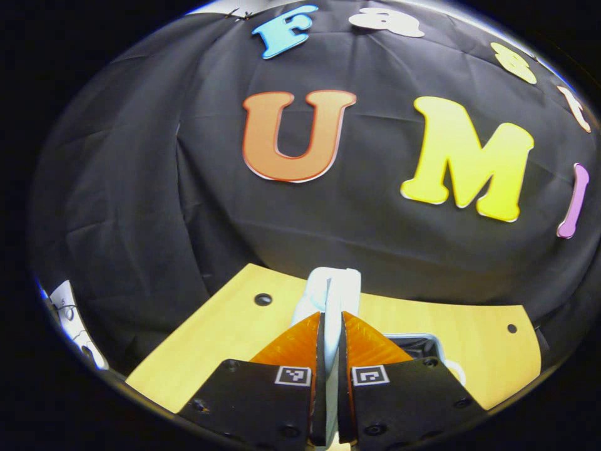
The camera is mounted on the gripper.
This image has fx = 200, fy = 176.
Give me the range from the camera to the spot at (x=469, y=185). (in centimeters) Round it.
33 centimeters

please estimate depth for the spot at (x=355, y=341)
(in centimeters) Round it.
9 centimeters

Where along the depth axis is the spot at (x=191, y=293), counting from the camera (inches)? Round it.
28 inches

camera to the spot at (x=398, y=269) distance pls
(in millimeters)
481 millimeters

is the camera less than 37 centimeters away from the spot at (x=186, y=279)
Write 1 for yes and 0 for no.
0

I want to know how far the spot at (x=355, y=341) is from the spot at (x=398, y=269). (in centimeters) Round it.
46 centimeters

